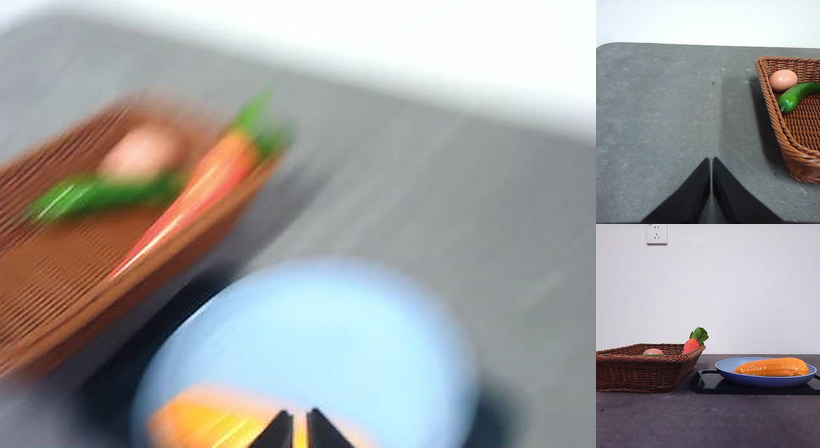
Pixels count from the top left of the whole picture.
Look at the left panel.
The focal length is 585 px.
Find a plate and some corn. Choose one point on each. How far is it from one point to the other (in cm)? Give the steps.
Plate: pixel (364, 342), depth ≈ 43.1 cm
Corn: pixel (211, 429), depth ≈ 34.2 cm
Gap across the image ≈ 10.9 cm
Depth gap = 43.1 − 34.2 = 8.9 cm
Distance = √(gap across the image² + depth gap²) = √(10.9² + 8.9²) = 14.1 cm
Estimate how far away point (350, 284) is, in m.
0.47
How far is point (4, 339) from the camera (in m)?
0.44
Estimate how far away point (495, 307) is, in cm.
48.3
